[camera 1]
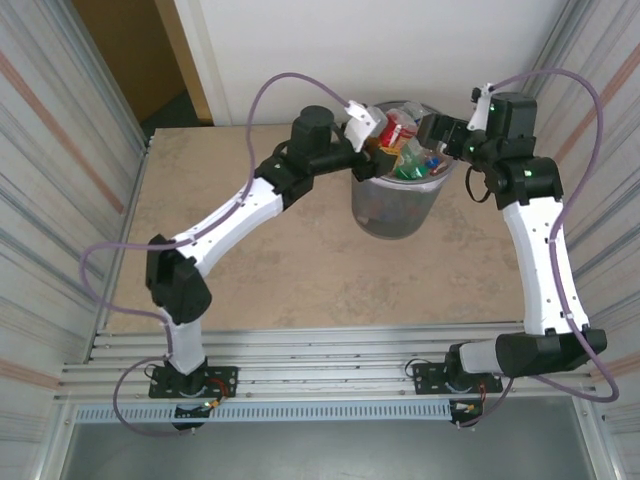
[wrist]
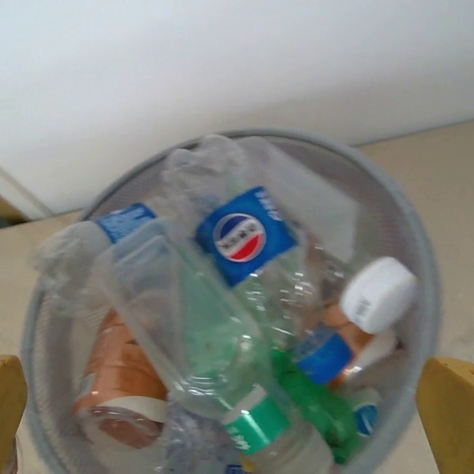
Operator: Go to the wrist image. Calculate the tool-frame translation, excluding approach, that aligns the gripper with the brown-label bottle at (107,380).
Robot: left 71 millimetres; down 118 millimetres
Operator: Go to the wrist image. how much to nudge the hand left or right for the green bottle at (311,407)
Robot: right 51 millimetres
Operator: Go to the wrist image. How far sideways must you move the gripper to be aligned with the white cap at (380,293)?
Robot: right 81 millimetres
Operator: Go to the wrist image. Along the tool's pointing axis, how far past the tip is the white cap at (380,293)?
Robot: 96 millimetres
